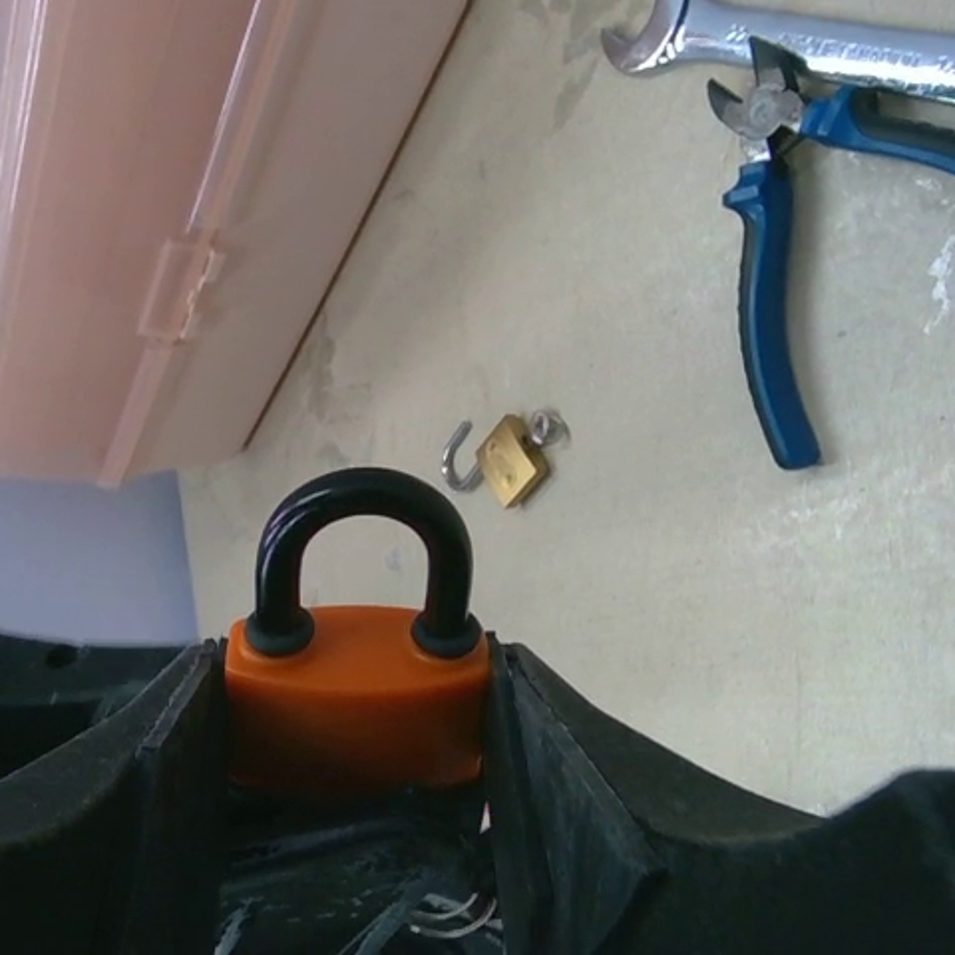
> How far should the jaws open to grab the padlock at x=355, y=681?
3.9 centimetres.
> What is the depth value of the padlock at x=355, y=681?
12.5 centimetres.
